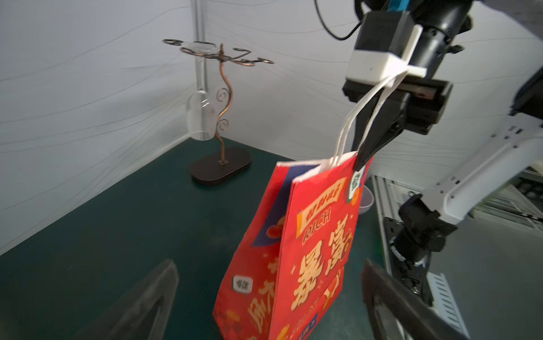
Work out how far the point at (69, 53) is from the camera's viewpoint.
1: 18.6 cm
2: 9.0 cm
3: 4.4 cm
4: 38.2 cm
4
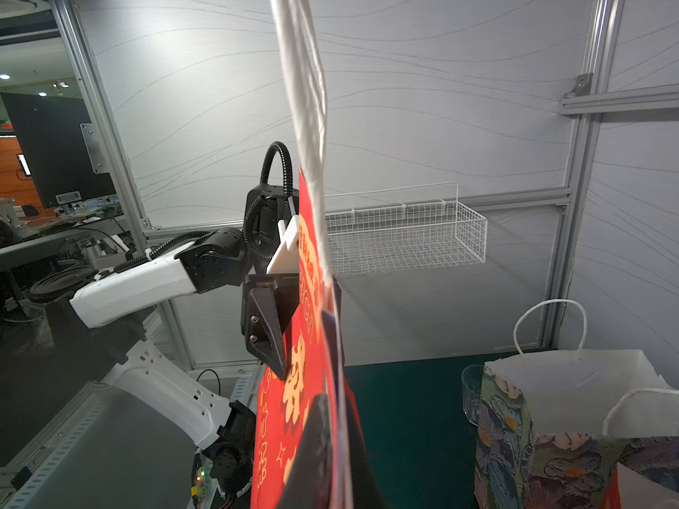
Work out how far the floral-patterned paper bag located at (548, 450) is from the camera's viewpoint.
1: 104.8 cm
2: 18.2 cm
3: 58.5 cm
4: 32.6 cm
4
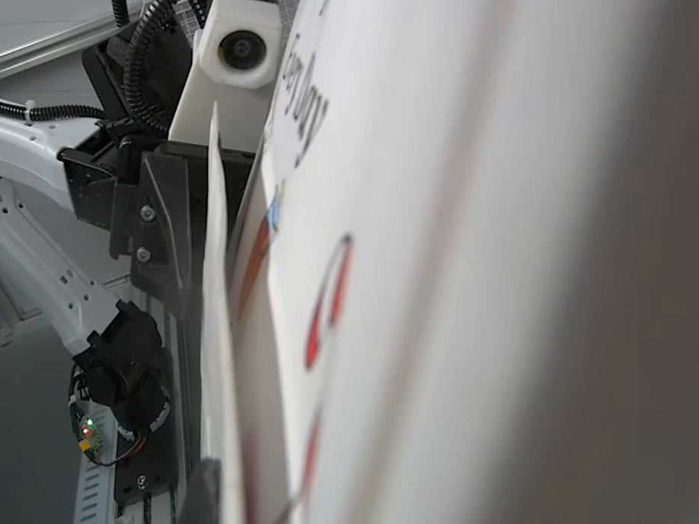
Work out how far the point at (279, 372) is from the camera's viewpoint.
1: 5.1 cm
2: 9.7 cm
2
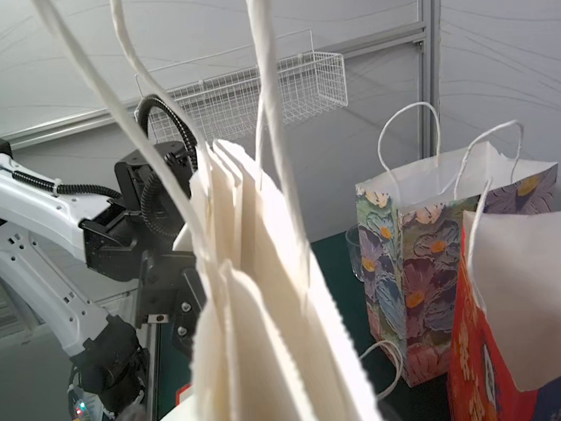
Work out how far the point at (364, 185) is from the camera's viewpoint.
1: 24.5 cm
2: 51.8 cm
2
